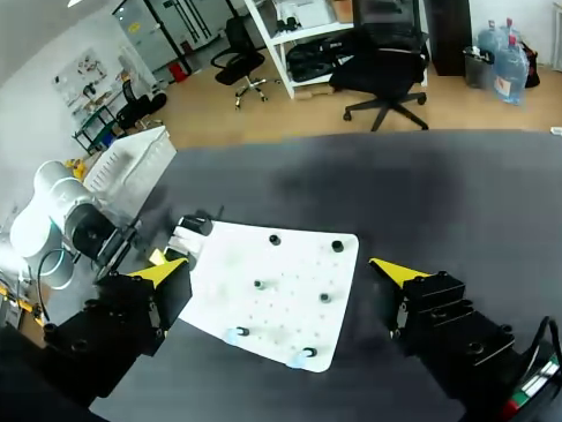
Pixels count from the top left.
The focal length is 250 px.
Between pixel <132, 72> and pixel <102, 121>, the one that comes first in depth is pixel <102, 121>.
Pixel <212, 140> is at a depth of 6.9 ft.
Relative to the camera, pixel <97, 104> is deeper than pixel <249, 66> by 4.0 ft.
Along the camera's viewing axis, pixel <342, 73> is 3.9 ft out.
Pixel <100, 98> is at a depth of 10.6 ft.
The distance separating pixel <249, 66> and pixel <97, 104> is roughly 10.9 ft.
